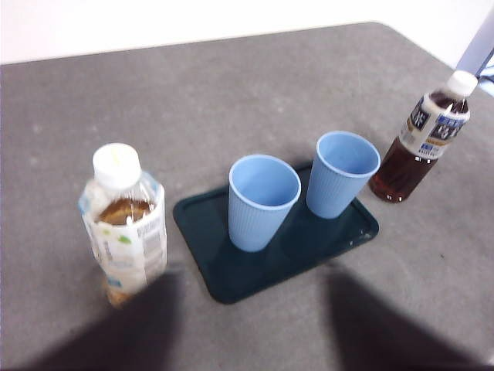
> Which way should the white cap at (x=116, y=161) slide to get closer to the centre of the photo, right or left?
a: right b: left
a
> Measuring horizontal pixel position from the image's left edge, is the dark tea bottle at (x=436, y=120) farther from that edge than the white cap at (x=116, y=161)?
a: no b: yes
b
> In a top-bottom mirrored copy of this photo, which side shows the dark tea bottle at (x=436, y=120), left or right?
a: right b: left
a
